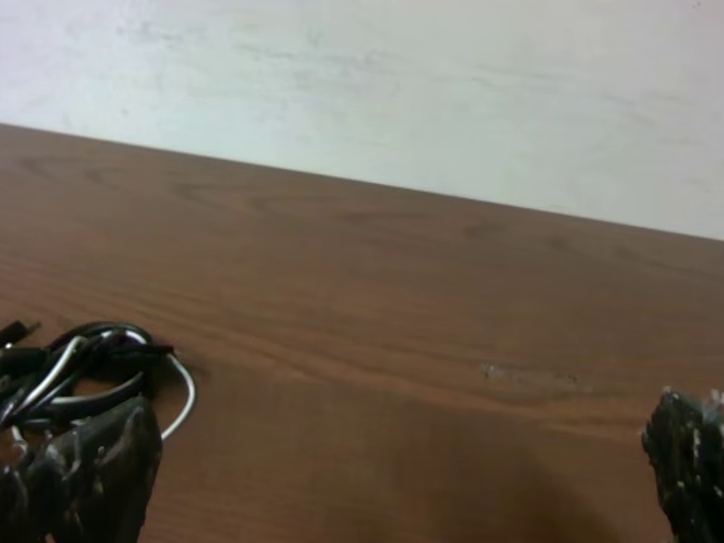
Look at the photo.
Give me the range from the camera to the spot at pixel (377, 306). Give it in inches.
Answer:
Around 15.8 inches.
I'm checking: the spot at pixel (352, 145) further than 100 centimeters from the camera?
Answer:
No.
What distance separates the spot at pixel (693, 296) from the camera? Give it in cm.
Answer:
Around 44.6 centimeters.
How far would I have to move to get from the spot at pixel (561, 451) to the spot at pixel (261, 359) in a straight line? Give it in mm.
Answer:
Around 205 millimeters.
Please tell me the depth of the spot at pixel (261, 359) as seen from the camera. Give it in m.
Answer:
Around 0.345 meters.
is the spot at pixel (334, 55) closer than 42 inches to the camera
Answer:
Yes.
